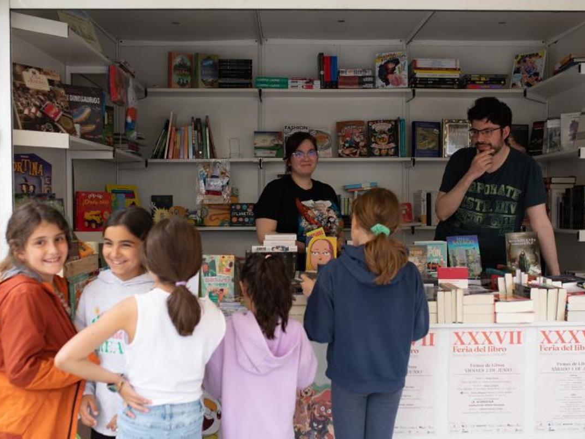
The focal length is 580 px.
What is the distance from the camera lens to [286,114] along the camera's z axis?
5.06m

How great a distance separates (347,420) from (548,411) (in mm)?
1076

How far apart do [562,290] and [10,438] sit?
227 cm

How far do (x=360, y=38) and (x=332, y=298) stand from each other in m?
3.43

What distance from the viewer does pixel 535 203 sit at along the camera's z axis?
311cm

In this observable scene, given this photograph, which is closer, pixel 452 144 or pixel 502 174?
pixel 502 174

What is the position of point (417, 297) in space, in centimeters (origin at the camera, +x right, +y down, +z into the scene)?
(46, 29, 214)

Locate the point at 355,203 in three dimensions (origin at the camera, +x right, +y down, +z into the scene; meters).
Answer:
(0.23, -0.06, 2.09)

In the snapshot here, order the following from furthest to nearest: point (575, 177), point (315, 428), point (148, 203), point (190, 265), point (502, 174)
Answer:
1. point (148, 203)
2. point (575, 177)
3. point (502, 174)
4. point (315, 428)
5. point (190, 265)

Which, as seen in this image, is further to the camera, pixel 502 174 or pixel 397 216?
pixel 502 174

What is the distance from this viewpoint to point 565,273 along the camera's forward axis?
3559 millimetres

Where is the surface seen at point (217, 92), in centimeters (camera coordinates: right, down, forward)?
(-63, -106, 485)

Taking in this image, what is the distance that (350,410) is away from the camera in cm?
211

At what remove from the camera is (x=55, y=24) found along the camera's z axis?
2.70 m

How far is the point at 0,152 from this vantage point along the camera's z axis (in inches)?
95.6

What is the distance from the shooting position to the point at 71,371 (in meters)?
1.63

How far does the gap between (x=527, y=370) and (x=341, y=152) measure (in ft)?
8.83

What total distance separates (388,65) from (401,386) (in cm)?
332

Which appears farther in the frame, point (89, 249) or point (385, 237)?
point (89, 249)

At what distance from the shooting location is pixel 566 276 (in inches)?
116

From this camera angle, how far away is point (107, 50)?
15.4 ft

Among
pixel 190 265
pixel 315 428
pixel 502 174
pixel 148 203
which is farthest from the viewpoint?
pixel 148 203

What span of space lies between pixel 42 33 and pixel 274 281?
181 centimetres
